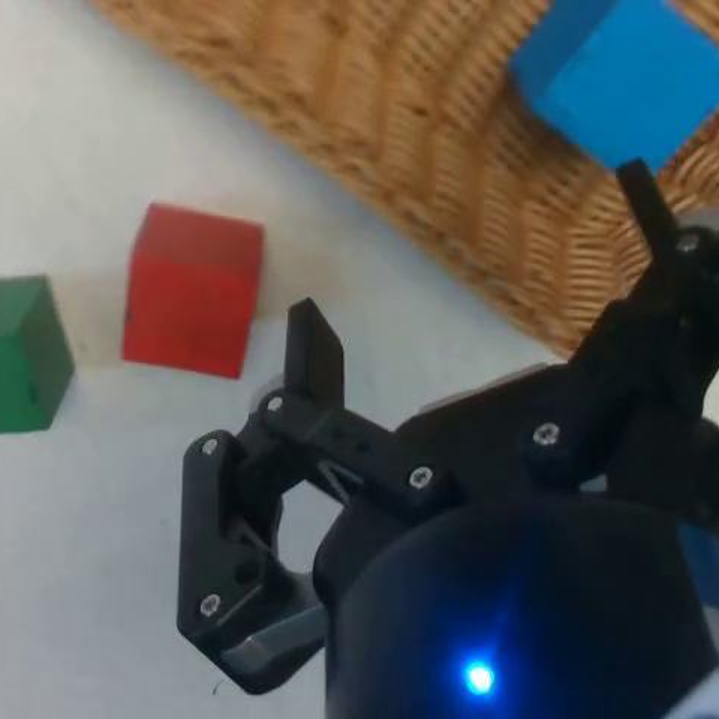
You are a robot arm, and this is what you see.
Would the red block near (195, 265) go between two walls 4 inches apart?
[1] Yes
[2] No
[1] Yes
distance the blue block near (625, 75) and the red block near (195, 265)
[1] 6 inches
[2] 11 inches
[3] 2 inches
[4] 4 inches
[1] 6 inches
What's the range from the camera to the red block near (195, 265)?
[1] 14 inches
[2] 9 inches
[1] 14 inches
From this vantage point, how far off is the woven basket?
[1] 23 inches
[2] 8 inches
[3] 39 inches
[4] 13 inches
[4] 13 inches
